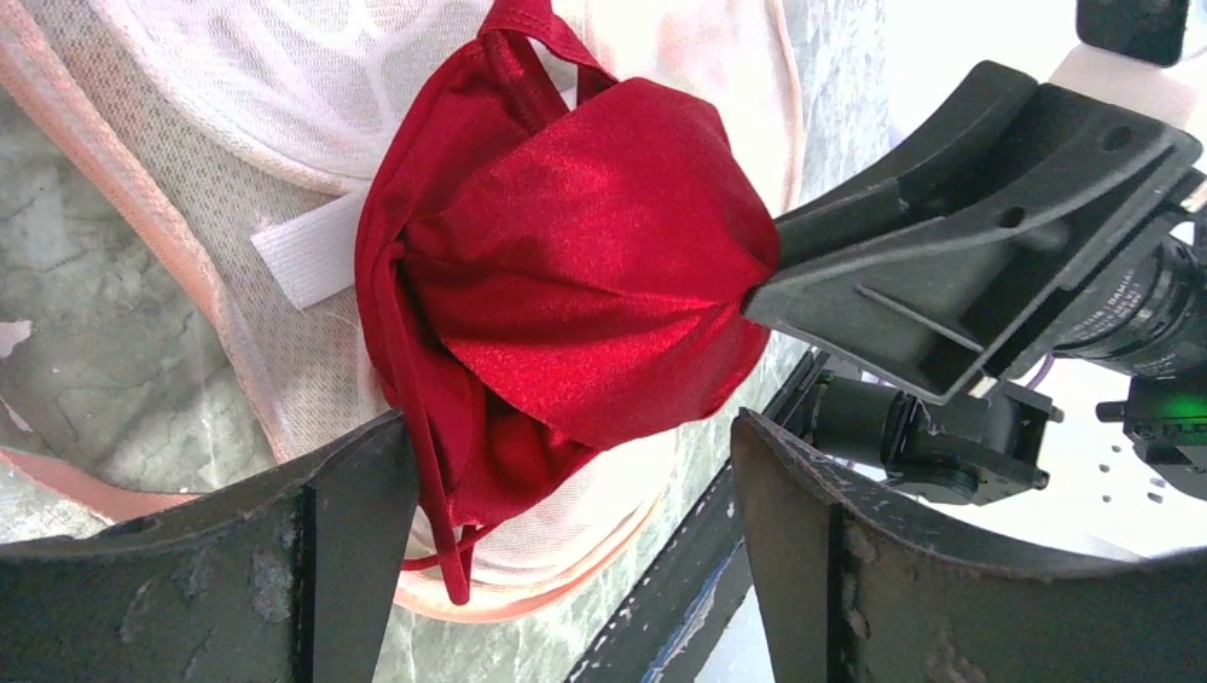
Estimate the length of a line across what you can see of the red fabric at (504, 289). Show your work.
True size: about 10.6 cm
Edge pixels: (374, 182), (670, 427)
Size in the image = sqrt((670 - 374)^2 + (427 - 182)^2) = 384 px
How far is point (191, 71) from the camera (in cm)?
13.6
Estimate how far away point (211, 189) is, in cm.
15.2
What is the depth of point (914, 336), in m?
0.209
